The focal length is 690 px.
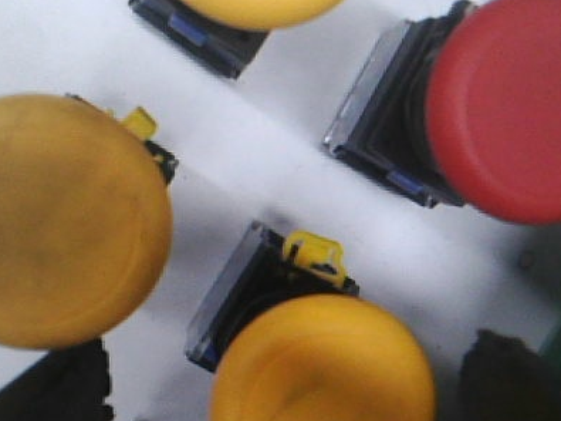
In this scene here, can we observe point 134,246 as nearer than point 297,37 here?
Yes

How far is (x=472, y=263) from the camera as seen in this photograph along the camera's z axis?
19.5 cm

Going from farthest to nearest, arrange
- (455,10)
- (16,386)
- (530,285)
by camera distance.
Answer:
1. (530,285)
2. (455,10)
3. (16,386)

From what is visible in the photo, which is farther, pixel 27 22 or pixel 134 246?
pixel 27 22

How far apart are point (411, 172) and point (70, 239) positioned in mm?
75

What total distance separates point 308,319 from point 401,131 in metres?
0.050

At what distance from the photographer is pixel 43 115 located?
0.102 m

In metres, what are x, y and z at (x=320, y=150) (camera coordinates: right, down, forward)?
(0.011, -0.016, 0.186)

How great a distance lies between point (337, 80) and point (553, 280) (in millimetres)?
85

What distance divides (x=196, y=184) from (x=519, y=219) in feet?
0.295

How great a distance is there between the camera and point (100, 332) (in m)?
0.108

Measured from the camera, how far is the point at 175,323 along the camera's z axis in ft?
0.604

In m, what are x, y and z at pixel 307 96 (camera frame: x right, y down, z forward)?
(0.007, -0.030, 0.184)

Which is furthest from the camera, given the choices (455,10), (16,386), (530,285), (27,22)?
(530,285)

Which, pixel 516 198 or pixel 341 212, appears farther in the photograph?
pixel 341 212

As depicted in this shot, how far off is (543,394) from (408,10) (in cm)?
11.9

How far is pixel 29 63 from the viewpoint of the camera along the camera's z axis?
0.566 feet

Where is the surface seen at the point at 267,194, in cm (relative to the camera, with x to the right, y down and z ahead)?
(-0.3, -0.4, 18.5)

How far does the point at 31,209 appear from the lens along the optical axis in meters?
0.102

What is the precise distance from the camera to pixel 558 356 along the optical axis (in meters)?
0.133

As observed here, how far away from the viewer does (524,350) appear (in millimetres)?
110

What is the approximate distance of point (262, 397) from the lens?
111 mm
